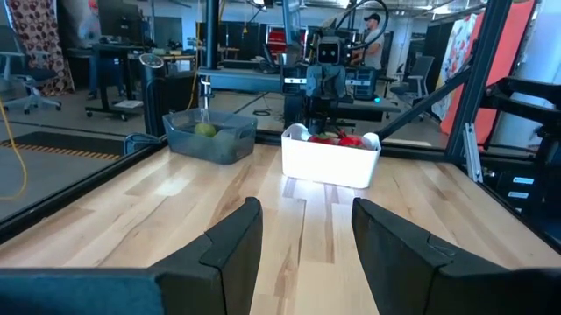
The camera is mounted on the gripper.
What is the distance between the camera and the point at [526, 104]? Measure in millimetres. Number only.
694

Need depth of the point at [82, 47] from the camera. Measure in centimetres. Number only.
495.7

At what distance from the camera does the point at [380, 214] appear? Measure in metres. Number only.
0.088

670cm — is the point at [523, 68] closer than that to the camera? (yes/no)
yes

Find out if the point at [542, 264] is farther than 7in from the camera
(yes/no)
yes

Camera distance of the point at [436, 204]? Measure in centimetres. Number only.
51.6

